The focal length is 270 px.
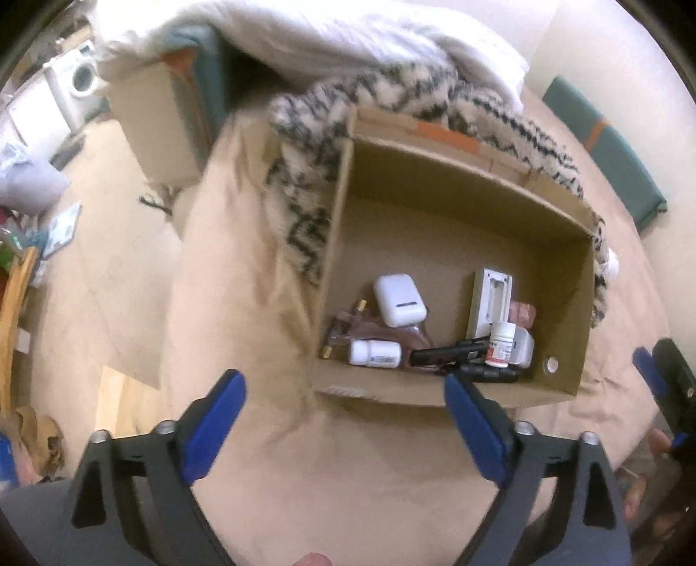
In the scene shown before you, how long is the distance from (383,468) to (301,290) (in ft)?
0.68

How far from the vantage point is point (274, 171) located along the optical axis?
1.014ft

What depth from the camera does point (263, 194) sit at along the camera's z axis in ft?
1.07

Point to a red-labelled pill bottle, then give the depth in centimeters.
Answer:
(500, 343), 24.2 centimeters

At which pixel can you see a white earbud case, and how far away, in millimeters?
(399,300), 249 millimeters

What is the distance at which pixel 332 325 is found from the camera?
10.58 inches

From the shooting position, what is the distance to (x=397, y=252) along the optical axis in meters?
0.28

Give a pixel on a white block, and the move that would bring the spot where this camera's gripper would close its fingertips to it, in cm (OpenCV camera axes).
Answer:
(524, 345), offset (20.2, 2.1, 11.8)

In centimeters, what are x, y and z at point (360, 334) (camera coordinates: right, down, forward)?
(1.5, 3.8, 26.2)

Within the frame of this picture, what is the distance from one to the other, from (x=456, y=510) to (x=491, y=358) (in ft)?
0.59

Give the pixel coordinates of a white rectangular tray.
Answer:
(491, 300)

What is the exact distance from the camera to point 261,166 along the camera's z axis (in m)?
0.35

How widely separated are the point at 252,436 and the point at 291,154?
0.988 feet

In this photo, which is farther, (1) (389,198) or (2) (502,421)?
(1) (389,198)

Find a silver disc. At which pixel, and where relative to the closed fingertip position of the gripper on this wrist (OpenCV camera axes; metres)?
(553, 363), offset (0.251, 0.047, 0.114)

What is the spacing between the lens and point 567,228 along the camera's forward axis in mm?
211

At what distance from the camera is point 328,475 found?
218 millimetres

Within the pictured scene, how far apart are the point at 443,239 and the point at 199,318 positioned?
0.941 ft

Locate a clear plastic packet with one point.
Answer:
(383, 333)

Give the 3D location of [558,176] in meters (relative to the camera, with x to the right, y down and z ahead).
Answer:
(0.395, -0.220, 0.342)

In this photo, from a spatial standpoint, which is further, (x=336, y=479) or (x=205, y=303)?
(x=205, y=303)

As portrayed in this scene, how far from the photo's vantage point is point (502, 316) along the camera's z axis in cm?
27.0
